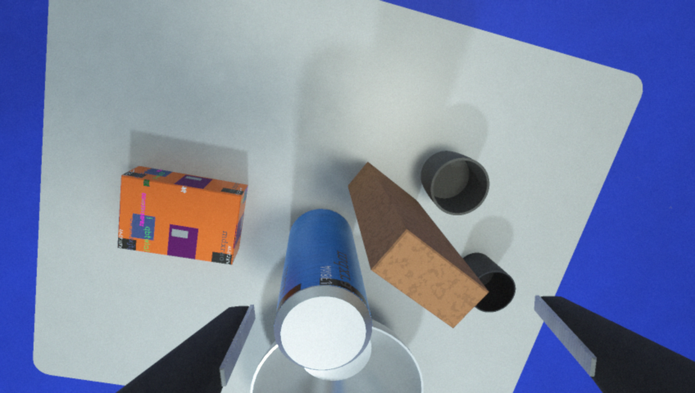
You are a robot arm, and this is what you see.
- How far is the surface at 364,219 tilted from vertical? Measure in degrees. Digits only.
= 0
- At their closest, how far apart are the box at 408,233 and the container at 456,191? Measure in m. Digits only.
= 0.009
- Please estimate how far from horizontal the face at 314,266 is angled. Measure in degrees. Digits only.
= 90
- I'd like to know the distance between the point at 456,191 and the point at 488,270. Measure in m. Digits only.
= 0.068
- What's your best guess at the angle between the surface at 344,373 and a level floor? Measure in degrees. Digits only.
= 0
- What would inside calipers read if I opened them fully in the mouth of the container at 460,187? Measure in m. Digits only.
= 0.040
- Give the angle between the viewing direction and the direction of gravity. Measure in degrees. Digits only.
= 17
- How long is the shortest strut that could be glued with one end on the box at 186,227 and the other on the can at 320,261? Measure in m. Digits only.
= 0.039
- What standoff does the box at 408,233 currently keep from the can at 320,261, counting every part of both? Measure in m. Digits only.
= 0.022
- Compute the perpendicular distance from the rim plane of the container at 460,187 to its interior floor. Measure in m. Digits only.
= 0.033
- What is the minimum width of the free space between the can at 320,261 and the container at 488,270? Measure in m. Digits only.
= 0.095
